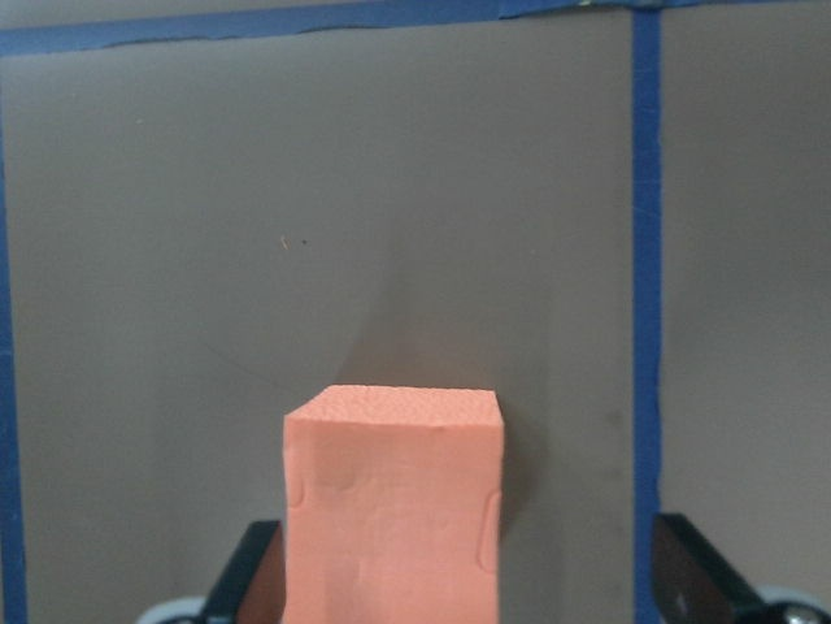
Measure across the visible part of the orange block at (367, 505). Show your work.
Actual size ≈ 5.6 cm
Endpoints: (288, 505), (499, 505)
Apparent size = 499 - 288 = 211 px
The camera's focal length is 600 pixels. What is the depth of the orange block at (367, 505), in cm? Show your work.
Distance = focal length × actual size / apparent size = 600 × 5.6 / 211 = 15.9 cm
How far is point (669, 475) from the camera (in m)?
0.210
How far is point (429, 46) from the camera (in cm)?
21.0
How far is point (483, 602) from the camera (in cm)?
15.8
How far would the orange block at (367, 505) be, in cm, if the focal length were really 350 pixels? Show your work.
Distance = focal length × actual size / apparent size = 350 × 5.6 / 211 = 9.3 cm
